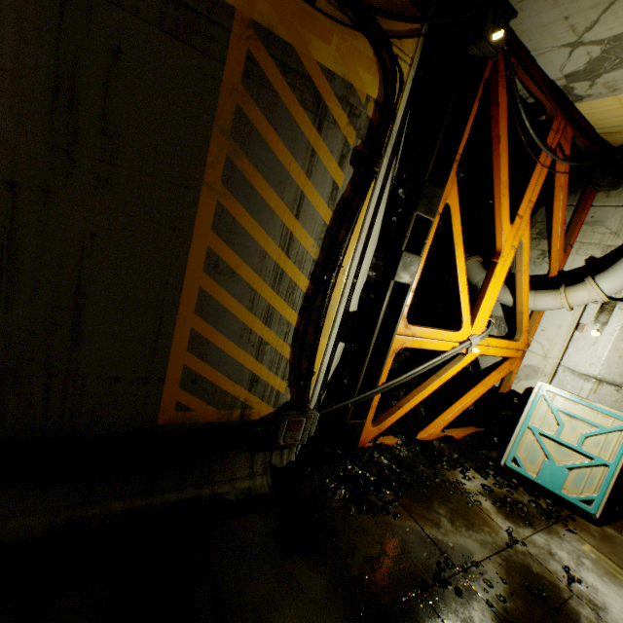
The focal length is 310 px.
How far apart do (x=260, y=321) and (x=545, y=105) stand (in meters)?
6.27

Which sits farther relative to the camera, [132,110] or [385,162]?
[385,162]

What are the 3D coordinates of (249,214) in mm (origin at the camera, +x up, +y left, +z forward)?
(1095, 699, 3521)

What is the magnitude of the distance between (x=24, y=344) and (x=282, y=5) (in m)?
4.09

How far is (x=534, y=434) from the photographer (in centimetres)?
639

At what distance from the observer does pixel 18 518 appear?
3.17 m

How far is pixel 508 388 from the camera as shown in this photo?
25.7 ft

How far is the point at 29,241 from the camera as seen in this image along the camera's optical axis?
2.71 metres

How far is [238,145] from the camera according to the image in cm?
326

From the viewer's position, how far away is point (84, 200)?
2801 millimetres

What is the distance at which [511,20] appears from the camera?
4316mm

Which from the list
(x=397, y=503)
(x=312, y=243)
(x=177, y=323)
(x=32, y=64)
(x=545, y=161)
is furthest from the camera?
(x=545, y=161)

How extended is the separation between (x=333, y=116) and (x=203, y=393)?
3.69m

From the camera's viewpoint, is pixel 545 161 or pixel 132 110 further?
pixel 545 161

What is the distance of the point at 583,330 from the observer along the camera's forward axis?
21.3 feet

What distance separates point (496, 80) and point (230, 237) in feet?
15.4

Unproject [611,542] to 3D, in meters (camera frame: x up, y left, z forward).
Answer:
(-4.01, -5.21, 5.40)

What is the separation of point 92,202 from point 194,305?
133 centimetres

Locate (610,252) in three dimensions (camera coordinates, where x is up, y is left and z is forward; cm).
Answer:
(125, -635, 661)

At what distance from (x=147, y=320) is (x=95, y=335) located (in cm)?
49

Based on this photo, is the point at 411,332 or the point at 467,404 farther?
the point at 467,404

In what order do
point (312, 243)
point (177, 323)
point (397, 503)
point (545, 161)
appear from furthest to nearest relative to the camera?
point (545, 161), point (397, 503), point (312, 243), point (177, 323)

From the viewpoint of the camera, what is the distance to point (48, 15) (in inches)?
93.2
